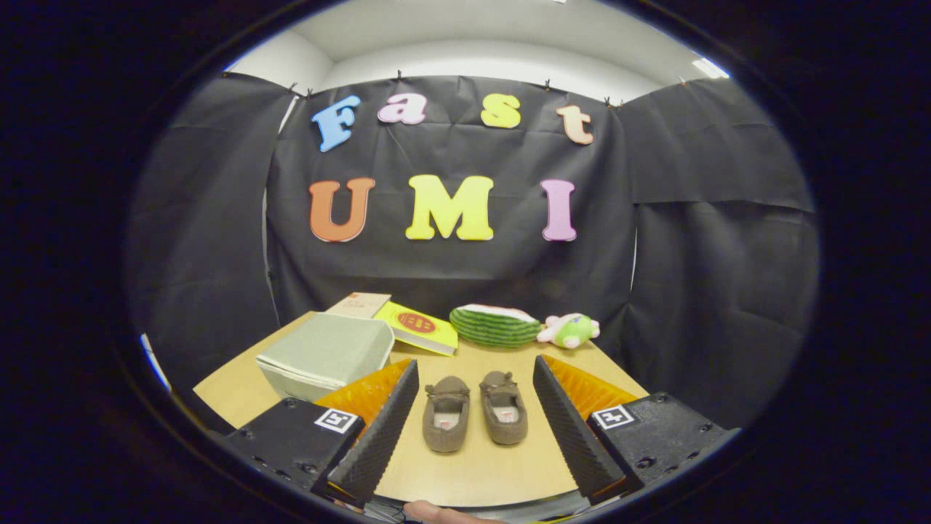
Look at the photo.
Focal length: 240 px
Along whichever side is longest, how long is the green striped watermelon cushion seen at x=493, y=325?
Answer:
About 29.8 centimeters.
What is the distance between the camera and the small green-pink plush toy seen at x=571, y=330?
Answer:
About 68.0 centimeters.
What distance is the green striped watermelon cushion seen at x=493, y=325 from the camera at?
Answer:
About 71.5 centimeters.
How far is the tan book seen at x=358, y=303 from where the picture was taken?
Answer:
About 77.0 centimeters.
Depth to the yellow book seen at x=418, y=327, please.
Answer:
About 71.8 centimeters.
